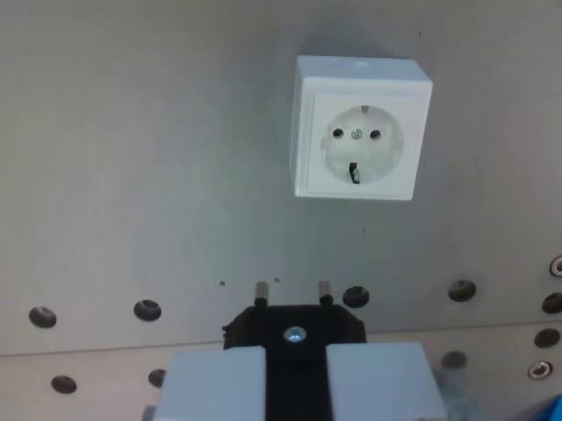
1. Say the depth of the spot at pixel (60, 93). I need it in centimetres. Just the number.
29.3
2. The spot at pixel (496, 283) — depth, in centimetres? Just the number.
35.5
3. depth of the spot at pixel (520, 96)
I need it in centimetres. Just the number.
29.7
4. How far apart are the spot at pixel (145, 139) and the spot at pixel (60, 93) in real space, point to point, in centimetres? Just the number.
5.0
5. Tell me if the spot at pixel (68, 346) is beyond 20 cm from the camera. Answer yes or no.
Yes.
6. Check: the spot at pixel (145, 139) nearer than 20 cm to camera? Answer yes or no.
No.
